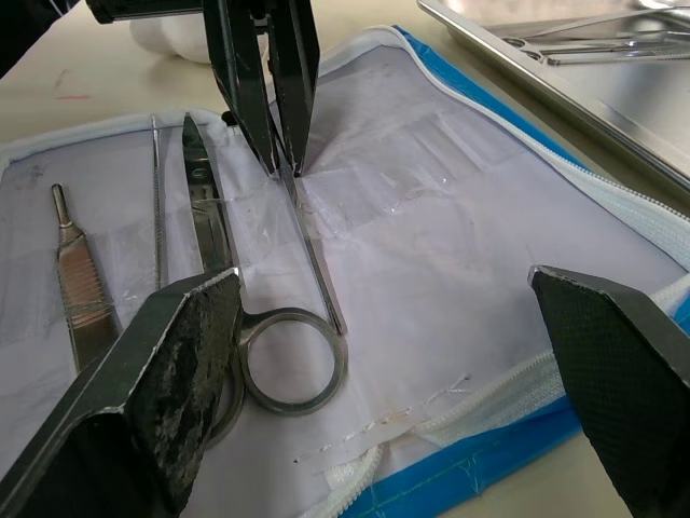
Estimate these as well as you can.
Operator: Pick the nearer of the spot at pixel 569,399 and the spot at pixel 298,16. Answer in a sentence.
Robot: From the camera's viewpoint, the closer of the spot at pixel 569,399 and the spot at pixel 298,16 is the spot at pixel 569,399.
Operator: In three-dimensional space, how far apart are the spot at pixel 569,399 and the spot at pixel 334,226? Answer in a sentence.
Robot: The spot at pixel 569,399 and the spot at pixel 334,226 are 7.3 centimetres apart.
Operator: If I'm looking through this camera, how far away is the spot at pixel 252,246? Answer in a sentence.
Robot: Looking through the camera, the spot at pixel 252,246 is about 12.2 centimetres away.
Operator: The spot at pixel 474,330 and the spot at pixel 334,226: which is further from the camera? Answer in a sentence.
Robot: When the spot at pixel 474,330 and the spot at pixel 334,226 are compared by camera distance, the farther is the spot at pixel 334,226.
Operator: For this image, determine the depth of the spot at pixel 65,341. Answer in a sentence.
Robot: The z-distance from the camera to the spot at pixel 65,341 is 10.1 centimetres.
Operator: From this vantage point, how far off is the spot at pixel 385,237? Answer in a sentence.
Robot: From where the picture was taken, the spot at pixel 385,237 is about 11.9 centimetres away.
